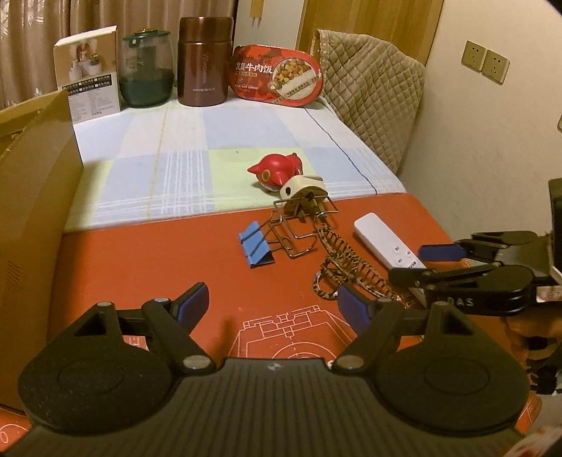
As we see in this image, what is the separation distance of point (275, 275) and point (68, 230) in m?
0.241

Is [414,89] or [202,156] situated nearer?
[202,156]

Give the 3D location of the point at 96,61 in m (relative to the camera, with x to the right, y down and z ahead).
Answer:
(-0.340, -0.309, 0.343)

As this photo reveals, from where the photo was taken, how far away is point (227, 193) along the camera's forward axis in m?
0.313

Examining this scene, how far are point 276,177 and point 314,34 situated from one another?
0.508 meters

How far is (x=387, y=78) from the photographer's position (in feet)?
2.090

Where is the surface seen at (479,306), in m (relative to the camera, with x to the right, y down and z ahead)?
(0.139, 0.057, 0.131)

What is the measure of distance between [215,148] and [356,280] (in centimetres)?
27.6

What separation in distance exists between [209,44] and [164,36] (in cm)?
10.1

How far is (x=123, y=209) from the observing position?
0.269m

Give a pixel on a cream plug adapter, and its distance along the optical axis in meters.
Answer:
(304, 192), 0.278 meters

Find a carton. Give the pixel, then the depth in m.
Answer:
(92,76), 0.358 m

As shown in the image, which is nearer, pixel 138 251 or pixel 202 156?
pixel 138 251

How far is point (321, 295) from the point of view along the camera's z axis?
0.230m

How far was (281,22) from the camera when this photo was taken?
61.4 cm

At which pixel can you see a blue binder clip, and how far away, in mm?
(255, 245), 245 mm

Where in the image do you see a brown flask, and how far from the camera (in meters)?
(204, 63), 0.433 meters

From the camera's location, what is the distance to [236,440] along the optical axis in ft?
0.119

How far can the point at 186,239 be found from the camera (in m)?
0.255

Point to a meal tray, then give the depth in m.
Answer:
(278, 76), 0.506 m

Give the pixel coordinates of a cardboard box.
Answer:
(32, 225)

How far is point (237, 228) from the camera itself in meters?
0.276

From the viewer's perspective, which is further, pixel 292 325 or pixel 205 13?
pixel 205 13
